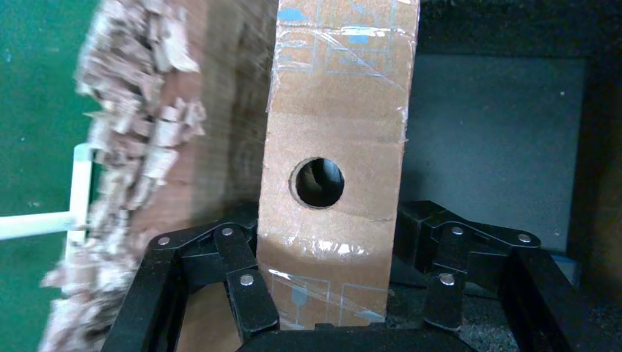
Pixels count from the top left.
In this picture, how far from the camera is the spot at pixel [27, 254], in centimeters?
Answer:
It's roughly 36 centimeters from the lens.
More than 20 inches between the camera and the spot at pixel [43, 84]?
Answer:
No.
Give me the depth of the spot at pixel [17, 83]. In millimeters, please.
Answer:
It's roughly 338 millimeters from the lens.
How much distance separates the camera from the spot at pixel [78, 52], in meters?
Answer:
I'd say 0.32 meters.
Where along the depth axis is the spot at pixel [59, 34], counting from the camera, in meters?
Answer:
It's about 0.32 meters away.
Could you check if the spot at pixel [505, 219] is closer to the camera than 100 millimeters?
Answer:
No.
